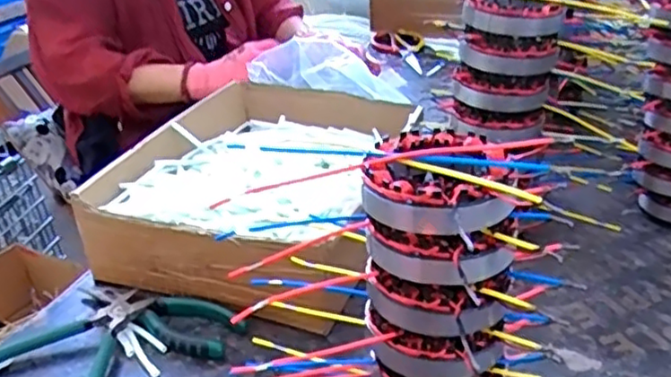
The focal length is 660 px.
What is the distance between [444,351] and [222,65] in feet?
2.20

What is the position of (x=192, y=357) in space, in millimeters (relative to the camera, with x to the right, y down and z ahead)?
(-112, 132, 517)

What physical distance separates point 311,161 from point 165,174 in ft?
0.52

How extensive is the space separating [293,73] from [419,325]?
0.49 m

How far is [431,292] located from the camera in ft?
1.23

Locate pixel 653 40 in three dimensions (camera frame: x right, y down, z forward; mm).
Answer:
(307, -143, 640)

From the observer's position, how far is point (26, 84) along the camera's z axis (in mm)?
1240

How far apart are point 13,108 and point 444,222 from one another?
107.4 centimetres

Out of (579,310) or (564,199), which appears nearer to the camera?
(579,310)

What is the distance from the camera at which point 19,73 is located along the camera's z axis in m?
1.20

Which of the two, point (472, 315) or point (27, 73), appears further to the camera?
point (27, 73)

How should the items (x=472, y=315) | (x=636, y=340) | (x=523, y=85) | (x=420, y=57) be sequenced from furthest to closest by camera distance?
1. (x=420, y=57)
2. (x=523, y=85)
3. (x=636, y=340)
4. (x=472, y=315)

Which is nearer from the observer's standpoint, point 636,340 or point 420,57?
point 636,340

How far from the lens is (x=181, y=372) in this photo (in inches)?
19.93

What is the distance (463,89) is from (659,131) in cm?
20.7

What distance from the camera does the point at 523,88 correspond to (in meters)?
0.59

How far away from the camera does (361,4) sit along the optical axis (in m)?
1.47

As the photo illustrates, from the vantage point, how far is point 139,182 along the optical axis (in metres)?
0.62

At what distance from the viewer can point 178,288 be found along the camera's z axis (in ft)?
1.85

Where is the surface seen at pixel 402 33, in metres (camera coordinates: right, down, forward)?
(0.124, -0.287, 1.227)

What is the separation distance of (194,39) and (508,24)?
66.2 cm

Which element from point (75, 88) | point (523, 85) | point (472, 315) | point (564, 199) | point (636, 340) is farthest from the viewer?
point (75, 88)

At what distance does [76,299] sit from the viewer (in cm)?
57.9
